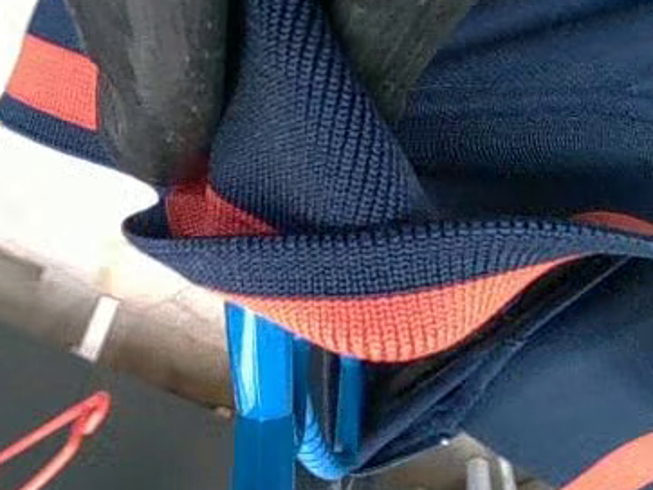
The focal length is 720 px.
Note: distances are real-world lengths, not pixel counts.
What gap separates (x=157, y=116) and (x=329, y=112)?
1.8 centimetres

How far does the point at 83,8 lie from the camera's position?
0.202ft

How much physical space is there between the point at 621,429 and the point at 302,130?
0.492ft

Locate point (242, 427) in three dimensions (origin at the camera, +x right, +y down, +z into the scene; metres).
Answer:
(-0.014, 0.029, 0.114)

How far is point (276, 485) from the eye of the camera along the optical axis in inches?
4.37

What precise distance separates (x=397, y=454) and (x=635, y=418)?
0.06 meters

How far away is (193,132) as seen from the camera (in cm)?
7.0

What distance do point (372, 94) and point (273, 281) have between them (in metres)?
0.02

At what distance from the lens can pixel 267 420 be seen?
0.368 ft

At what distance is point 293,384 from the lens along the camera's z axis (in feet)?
0.39

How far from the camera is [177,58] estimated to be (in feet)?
0.20

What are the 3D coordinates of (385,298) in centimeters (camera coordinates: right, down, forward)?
(0.5, 0.5, 7.1)

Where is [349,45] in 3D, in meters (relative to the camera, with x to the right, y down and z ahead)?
(0.002, -0.018, 0.064)

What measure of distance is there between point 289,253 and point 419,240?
12 mm

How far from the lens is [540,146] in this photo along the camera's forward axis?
0.382ft

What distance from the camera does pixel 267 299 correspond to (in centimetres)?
7.2

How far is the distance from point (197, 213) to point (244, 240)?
1.4 centimetres

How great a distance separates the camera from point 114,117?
76 mm
